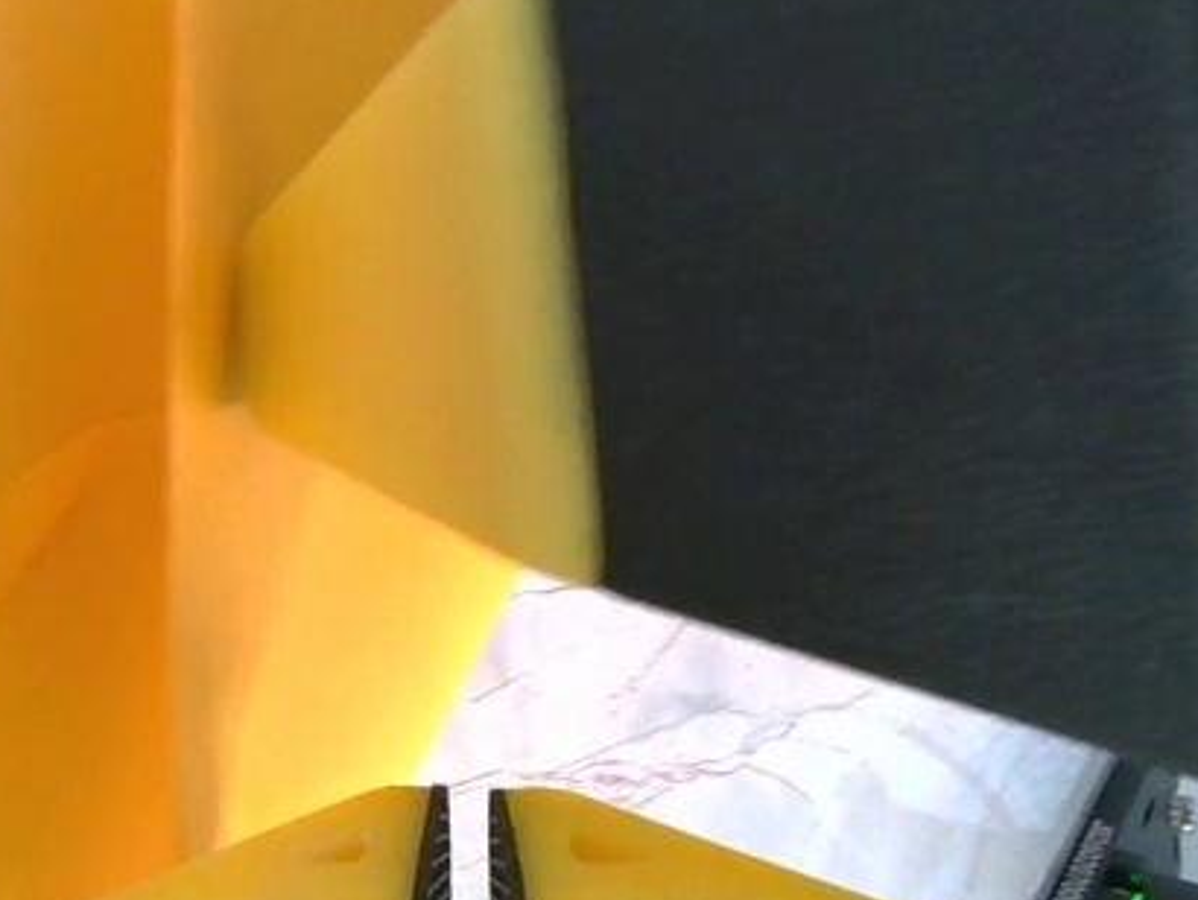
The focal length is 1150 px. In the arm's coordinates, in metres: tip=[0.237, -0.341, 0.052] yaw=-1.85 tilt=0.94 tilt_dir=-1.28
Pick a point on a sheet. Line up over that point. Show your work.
Sheet: pixel (42, 290)
Where the gripper would land: (243, 772)
Error right in the picture: about -0.018 m
Error up in the picture: about 0.046 m
Picture right, in the arm's axes = (cos(yaw), sin(yaw)) = (cos(-1.85), sin(-1.85)) = (-0.276, -0.961)
Picture up, in the arm's axes = (-sin(yaw), cos(yaw)) = (0.961, -0.276)
Move = error right * picture right + error up * picture up = -0.018 * (-0.276, -0.961) + 0.046 * (0.961, -0.276) = (0.049, 0.005) m
Goal = tip + move = (0.237, -0.341) + (0.049, 0.005) = (0.286, -0.336) m
Distance to move = sqrt(0.049^2 + 0.005^2) = 0.049 m
Lined up to begin with (within 0.02 m)? 0.049 >= 0.02, so no
